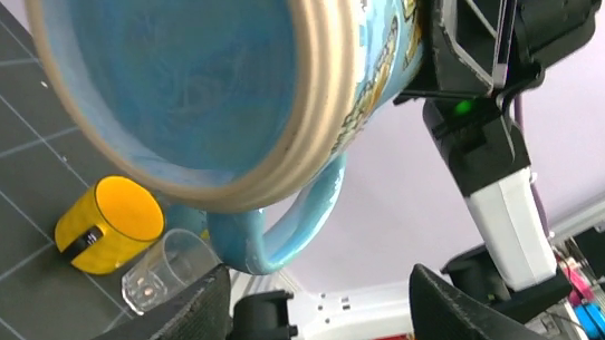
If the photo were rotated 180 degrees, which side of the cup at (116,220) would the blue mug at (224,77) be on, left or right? Left.
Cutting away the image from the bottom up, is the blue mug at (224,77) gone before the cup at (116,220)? No.
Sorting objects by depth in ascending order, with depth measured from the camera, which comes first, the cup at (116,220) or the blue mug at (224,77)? The blue mug.
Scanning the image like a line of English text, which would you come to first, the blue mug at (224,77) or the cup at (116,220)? The cup.
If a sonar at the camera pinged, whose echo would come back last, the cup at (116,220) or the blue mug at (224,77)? The cup.
